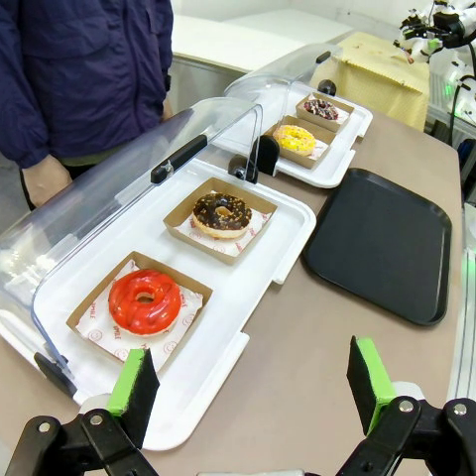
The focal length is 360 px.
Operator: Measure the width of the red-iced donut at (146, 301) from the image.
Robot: 3.5 inches.
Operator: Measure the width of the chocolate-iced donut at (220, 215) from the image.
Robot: 3.5 inches.
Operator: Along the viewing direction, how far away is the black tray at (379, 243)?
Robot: 23.6 inches.
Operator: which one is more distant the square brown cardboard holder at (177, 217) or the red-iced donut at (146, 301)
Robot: The square brown cardboard holder.
